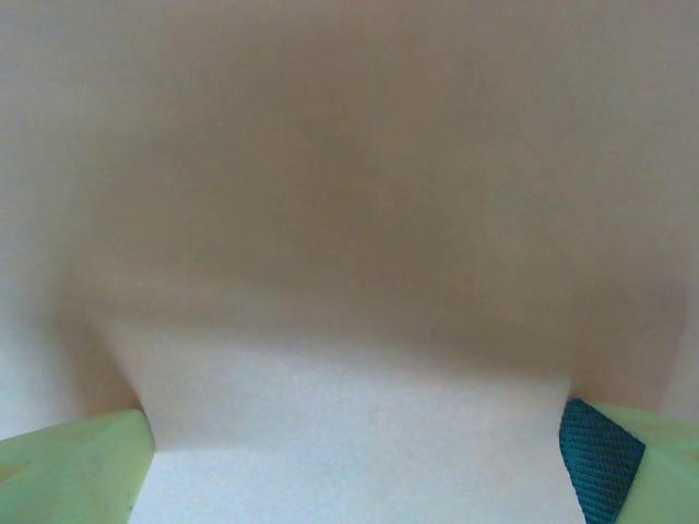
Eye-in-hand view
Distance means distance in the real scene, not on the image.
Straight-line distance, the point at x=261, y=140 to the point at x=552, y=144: 4.8 cm.
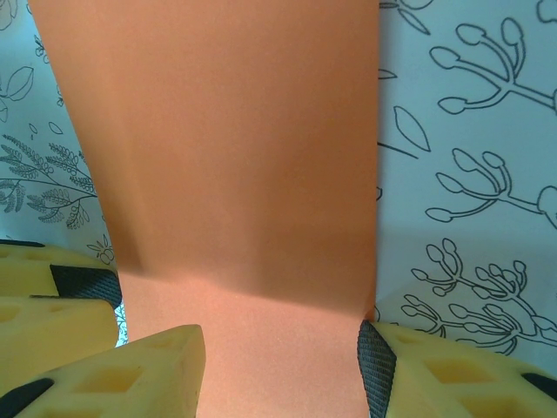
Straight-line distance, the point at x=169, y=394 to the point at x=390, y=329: 5.2 cm.
